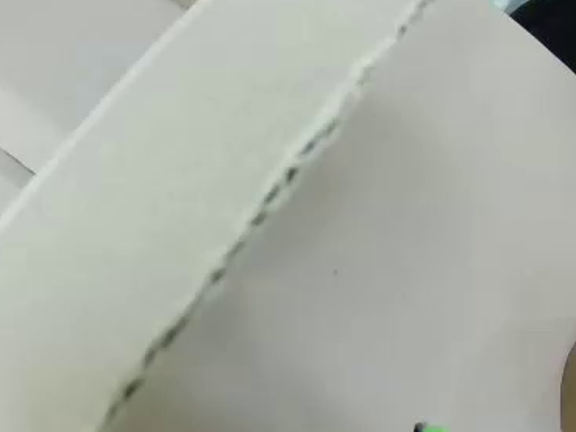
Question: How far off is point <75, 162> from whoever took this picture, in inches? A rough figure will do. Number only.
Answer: 6

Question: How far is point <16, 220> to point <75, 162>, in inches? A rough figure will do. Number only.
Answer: 1

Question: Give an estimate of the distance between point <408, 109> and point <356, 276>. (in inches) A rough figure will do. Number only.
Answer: 4

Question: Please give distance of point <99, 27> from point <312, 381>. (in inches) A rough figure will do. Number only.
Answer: 9

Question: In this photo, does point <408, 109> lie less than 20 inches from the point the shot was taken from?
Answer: Yes.

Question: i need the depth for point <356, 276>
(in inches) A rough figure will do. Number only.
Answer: 11

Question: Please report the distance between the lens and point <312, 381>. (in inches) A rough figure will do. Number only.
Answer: 10

